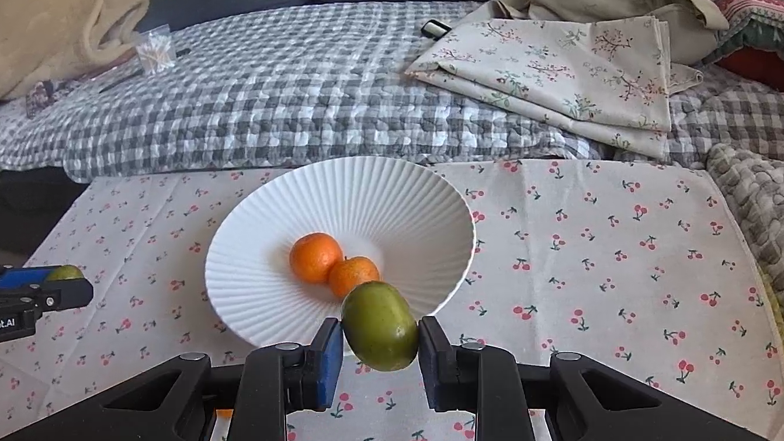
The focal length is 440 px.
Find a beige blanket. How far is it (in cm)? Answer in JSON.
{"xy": [68, 15], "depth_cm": 84.6}
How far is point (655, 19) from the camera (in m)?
0.428
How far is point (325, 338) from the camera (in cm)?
11.4
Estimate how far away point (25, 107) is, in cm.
80.0
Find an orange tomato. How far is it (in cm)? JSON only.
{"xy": [315, 252], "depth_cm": 33.0}
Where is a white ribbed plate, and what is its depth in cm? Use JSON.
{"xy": [392, 212], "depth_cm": 38.0}
